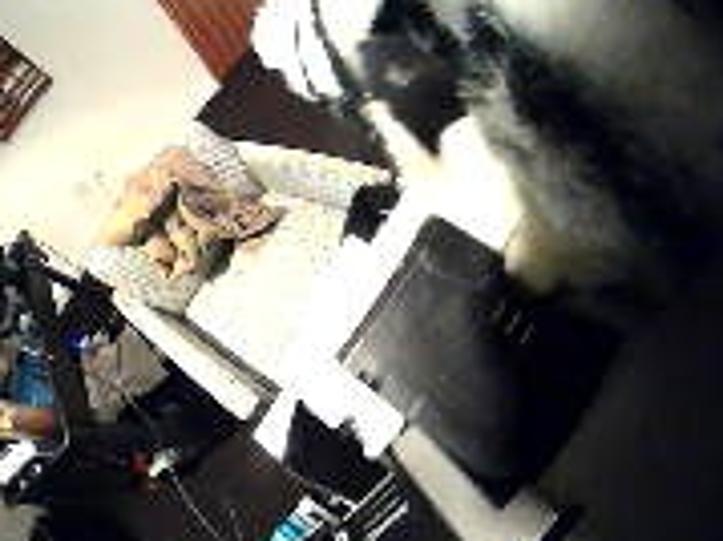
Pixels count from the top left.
The surface at (272, 486) has a depth from the camera of 1.02 m.
Comparing the surface at (127, 470) with the surface at (38, 199), the nearer to the camera is the surface at (127, 470).
From the viewpoint of this photo, the surface at (26, 191) is 1.22 m away.
When the surface at (123, 123) and the surface at (175, 86) are compared by distance to the camera, the closer is the surface at (123, 123).
Measured from the camera, the surface at (147, 329) is 0.77 m away.
